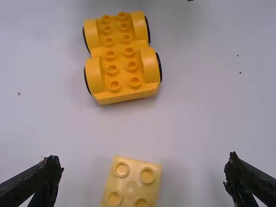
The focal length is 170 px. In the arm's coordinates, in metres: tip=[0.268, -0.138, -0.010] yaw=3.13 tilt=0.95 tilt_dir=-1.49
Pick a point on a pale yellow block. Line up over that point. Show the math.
Pale yellow block: at (131, 185)
Going straight down, the gripper lands at: (144, 168)
Offset right in the image ≈ -0.008 m
Offset up in the image ≈ -0.009 m
Image right, in the arm's axes = (cos(yaw), sin(yaw)) = (cos(3.13), sin(3.13)) = (-1.000, 0.012)
Image up, in the arm's axes = (-sin(yaw), cos(yaw)) = (-0.012, -1.000)
Move = offset right × image right + offset up × image up = -0.008 × (-1.000, 0.012) + (-0.009) × (-0.012, -1.000) = (0.008, 0.009) m
New position = tip + move = (0.268, -0.138) + (0.008, 0.009) = (0.276, -0.129) m
Distance to move = √(0.008² + 0.009²) = 0.012 m
Lined up to begin with (within 0.02 m)? 0.012 < 0.02, so yes
